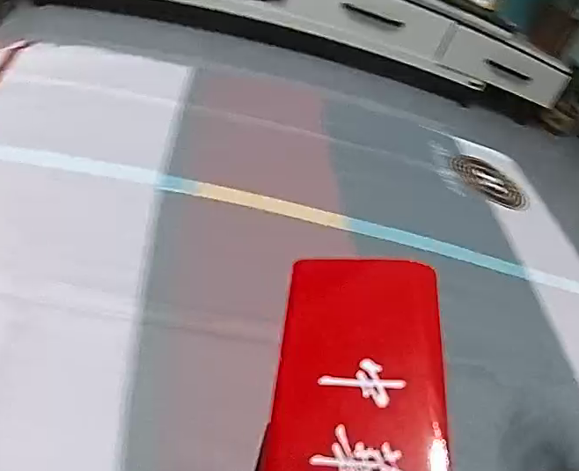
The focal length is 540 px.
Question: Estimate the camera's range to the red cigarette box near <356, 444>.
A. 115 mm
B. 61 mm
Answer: B. 61 mm

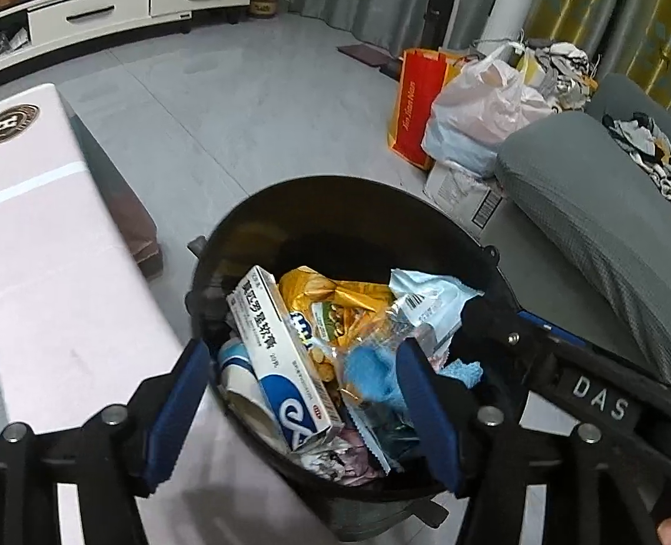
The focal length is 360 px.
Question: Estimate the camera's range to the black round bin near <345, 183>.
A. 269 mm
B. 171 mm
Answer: A. 269 mm

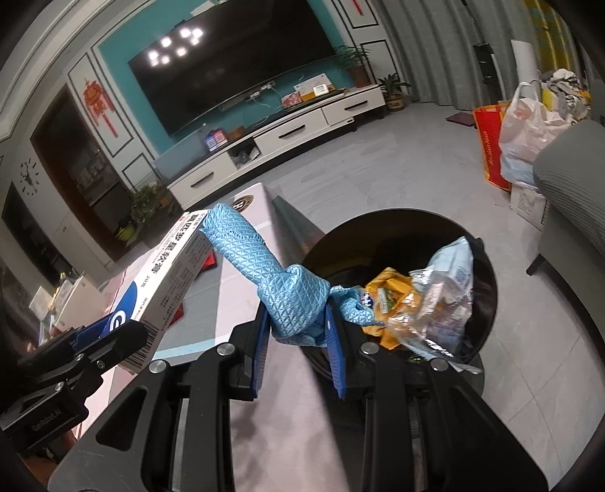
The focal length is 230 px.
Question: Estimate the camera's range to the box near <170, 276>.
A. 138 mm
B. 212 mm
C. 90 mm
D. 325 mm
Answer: A. 138 mm

